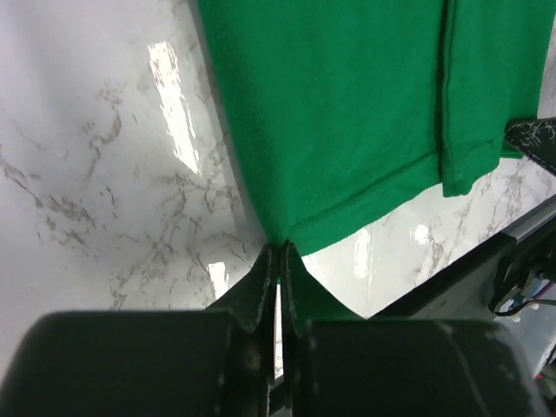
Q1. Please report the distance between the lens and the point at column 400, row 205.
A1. 199 millimetres

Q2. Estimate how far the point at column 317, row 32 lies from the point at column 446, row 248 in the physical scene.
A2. 198 millimetres

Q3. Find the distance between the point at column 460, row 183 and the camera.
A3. 200 millimetres

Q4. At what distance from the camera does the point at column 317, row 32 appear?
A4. 121 millimetres

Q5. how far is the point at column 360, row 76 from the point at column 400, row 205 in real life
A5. 87 millimetres

